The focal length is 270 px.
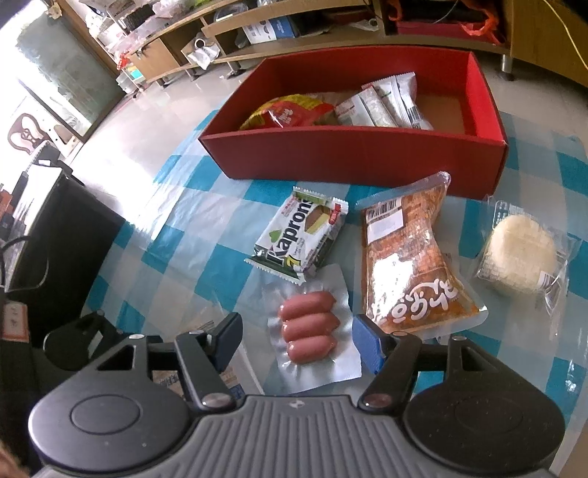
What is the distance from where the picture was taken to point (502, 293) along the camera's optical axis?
15.4 cm

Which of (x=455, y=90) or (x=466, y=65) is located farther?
(x=455, y=90)

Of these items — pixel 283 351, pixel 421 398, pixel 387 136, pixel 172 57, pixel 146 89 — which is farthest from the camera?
pixel 146 89

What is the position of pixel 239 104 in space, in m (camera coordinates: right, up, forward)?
(-0.064, 0.174, 0.280)

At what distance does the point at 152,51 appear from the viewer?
1.011 metres

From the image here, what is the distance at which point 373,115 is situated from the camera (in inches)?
9.50

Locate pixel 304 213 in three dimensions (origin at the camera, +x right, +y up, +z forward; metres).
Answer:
(0.008, 0.034, 0.225)

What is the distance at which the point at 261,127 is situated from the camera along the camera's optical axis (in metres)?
0.256

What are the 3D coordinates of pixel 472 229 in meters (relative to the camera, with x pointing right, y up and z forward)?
(0.143, 0.020, 0.186)

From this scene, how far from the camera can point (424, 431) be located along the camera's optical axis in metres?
0.042

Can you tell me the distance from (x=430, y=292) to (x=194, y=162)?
1.081 feet

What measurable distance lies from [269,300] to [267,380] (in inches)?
2.58

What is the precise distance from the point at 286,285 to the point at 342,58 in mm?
283

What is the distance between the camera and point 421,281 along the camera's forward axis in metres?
0.148

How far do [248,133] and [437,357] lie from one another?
0.720 ft

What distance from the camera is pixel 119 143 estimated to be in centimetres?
127.1

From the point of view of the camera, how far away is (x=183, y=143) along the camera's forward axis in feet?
1.257

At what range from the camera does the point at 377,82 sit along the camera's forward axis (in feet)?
0.902

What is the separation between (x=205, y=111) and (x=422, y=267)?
109.6 centimetres

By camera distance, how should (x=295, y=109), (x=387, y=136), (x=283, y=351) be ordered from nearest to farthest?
(x=387, y=136) → (x=283, y=351) → (x=295, y=109)

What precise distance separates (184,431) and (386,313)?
139mm

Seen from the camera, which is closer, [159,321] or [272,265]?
[272,265]

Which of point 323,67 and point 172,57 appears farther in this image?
point 172,57
